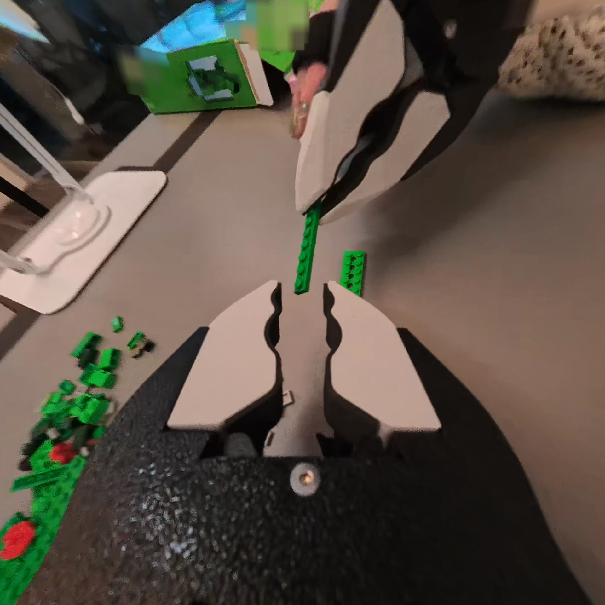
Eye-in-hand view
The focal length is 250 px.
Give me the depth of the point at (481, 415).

6.5 cm

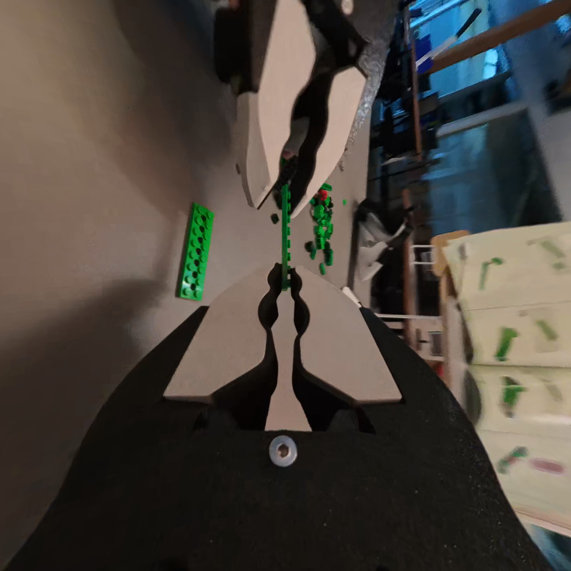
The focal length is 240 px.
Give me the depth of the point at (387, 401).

6.3 cm

